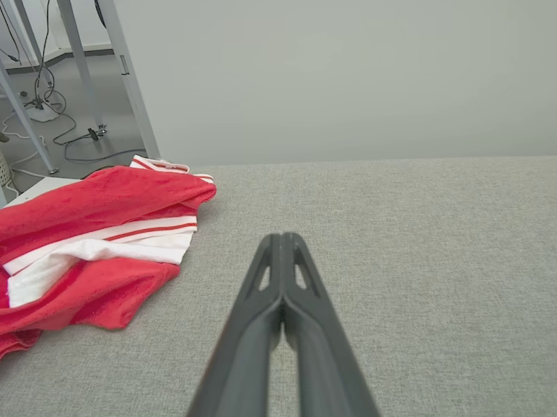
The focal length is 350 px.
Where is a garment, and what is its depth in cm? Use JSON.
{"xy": [64, 258], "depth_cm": 26.4}
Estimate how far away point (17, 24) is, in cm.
215.4
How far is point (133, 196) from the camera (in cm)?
29.9
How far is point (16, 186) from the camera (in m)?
1.217
